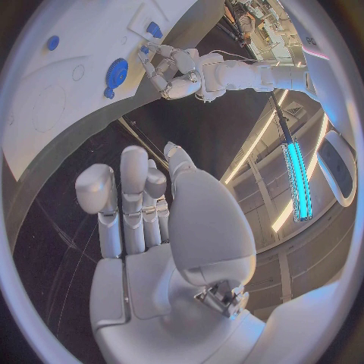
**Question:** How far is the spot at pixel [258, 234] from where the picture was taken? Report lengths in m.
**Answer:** 1.73m.

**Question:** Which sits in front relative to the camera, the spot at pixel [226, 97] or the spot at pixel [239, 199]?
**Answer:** The spot at pixel [226, 97].

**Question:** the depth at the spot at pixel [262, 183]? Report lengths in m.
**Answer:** 1.69m.

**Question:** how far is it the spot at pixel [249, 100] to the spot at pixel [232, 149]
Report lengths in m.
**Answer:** 0.51m.

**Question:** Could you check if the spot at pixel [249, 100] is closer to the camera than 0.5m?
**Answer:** No.

